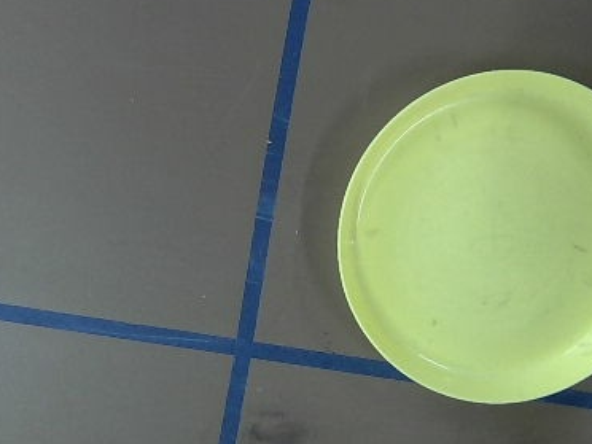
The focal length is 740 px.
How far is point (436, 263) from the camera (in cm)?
41.3
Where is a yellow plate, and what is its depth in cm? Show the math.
Position in the image: (506, 218)
Opposite edges: (504, 70), (504, 401)
Apparent span = 401 - 70 = 331 px
True span ~ 18.4 cm
Distance = focal length * true span / apparent span = 740 * 18.4 / 331 = 41.1 cm
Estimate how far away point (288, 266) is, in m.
0.417
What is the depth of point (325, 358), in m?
0.424
